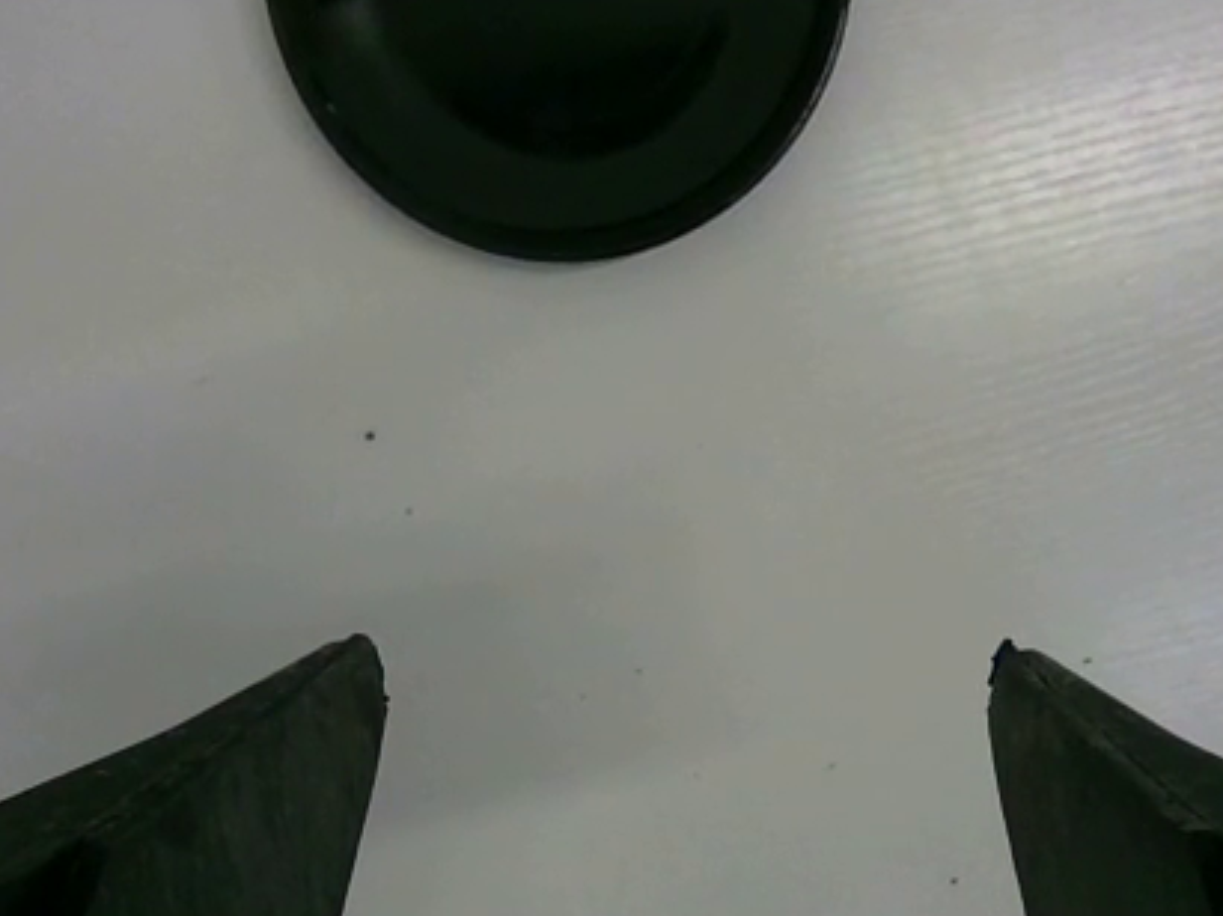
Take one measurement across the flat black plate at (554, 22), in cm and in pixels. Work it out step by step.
True size ≈ 14.8 cm
Edge pixels: (275, 37), (840, 37)
Size in pixels = 840 − 275 = 565 px
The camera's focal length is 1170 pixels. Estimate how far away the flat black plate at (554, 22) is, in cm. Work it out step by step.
Depth = focal length × true size / size in pixels = 1170 × 14.8 / 565 = 30.6 cm
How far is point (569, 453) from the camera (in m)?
0.34
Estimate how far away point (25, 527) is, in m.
0.34
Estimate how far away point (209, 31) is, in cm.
31.3
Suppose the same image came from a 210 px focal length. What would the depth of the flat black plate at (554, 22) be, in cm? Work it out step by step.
Depth = focal length × true size / size in pixels = 210 × 14.8 / 565 = 5.5 cm
